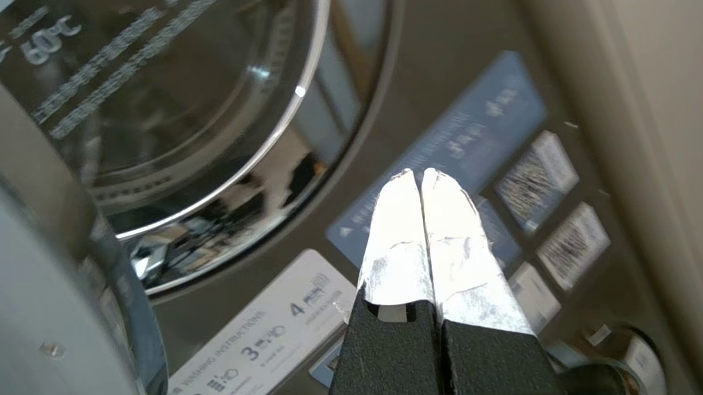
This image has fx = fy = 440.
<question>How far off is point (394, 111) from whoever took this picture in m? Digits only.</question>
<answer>0.45</answer>
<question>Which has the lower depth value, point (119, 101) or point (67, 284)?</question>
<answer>point (67, 284)</answer>
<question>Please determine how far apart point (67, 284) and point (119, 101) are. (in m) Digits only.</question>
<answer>0.25</answer>
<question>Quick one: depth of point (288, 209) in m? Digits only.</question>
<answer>0.44</answer>
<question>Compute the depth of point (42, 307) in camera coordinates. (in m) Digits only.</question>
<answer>0.16</answer>
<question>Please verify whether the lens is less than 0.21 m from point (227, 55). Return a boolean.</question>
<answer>False</answer>
